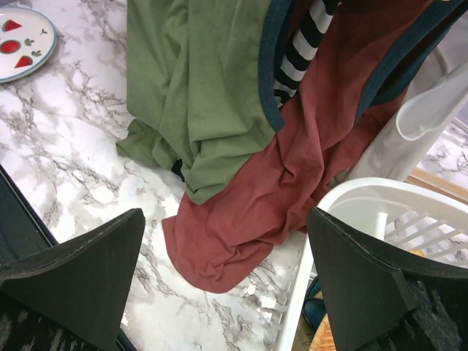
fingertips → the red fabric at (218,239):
0.290 m
